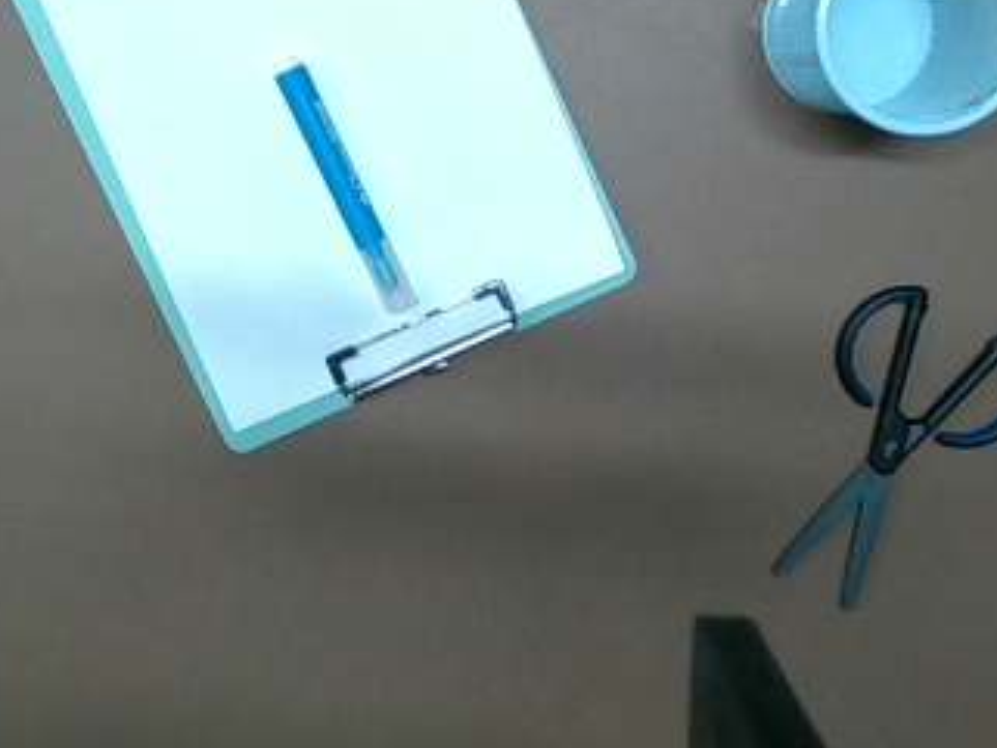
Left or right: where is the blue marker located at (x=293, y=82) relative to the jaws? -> left
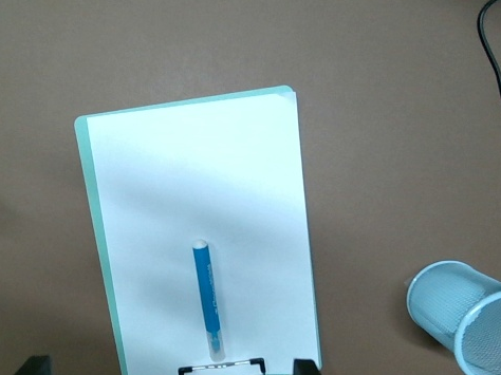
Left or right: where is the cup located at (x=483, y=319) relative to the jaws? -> right
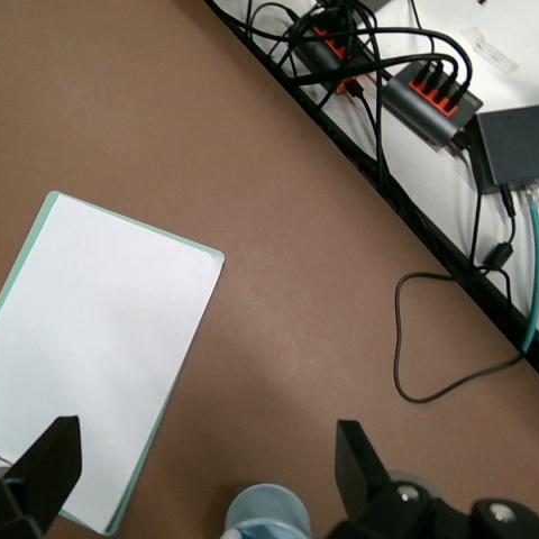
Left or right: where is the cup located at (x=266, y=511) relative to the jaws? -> right
